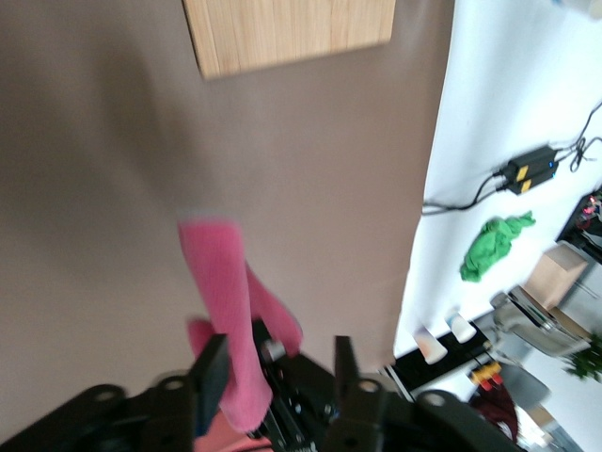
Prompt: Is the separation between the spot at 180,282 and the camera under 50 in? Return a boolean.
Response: true

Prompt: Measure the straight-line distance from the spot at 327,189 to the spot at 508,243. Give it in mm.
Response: Just about 691 mm.

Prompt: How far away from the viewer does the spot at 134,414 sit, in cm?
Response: 11.0 cm, roughly.

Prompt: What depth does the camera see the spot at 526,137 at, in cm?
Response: 74.7 cm from the camera.

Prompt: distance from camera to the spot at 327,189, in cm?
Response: It's about 60.1 cm away.

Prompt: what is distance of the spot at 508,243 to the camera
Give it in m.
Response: Roughly 1.023 m.

